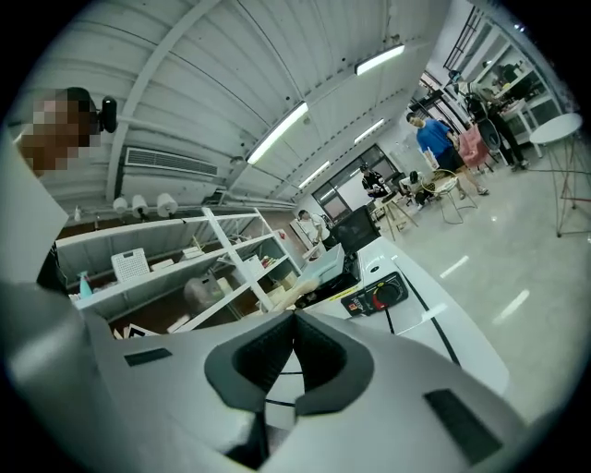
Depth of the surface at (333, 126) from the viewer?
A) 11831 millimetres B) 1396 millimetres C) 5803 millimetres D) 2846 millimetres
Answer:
D
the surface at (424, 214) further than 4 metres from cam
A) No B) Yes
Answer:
A
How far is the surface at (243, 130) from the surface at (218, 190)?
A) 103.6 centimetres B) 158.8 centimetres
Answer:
A
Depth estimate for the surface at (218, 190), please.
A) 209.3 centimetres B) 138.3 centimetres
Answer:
A
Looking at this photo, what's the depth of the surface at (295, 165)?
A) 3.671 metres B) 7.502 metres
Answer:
A
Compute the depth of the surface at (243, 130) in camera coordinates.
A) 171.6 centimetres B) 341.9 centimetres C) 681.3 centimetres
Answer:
A
